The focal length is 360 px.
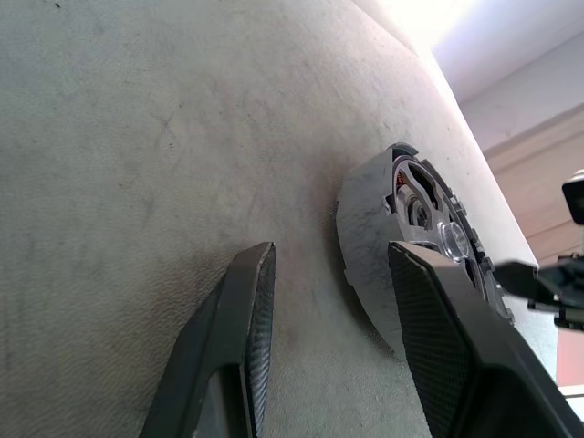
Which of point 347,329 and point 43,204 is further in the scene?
point 347,329

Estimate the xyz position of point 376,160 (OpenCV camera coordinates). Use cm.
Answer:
(3.9, -2.8, 16.2)

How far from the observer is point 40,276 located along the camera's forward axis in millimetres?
65

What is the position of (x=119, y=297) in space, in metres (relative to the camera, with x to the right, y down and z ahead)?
(-0.035, 0.016, 0.073)

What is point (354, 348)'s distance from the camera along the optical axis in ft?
0.423

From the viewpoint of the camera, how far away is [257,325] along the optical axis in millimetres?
81

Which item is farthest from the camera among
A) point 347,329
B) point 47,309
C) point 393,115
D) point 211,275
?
point 393,115

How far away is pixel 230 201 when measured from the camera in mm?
108

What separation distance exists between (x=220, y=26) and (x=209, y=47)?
20 millimetres

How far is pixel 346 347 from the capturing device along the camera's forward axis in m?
0.125

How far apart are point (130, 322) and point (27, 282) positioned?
0.78 inches

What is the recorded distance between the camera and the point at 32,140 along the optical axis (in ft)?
0.242

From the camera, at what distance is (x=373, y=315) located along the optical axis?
136 mm

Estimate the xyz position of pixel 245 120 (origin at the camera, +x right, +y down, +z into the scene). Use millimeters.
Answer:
(-17, -37, 131)

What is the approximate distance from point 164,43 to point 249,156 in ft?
0.153

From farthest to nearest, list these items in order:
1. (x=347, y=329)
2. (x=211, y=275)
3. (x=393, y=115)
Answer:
(x=393, y=115), (x=347, y=329), (x=211, y=275)

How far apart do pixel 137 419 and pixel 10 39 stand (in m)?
0.087

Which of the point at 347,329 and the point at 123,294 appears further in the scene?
the point at 347,329

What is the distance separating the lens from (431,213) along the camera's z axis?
0.168 metres

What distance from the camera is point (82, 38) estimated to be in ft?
0.311

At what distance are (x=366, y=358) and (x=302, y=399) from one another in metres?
0.040

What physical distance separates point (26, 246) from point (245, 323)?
44mm

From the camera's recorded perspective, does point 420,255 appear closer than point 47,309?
No
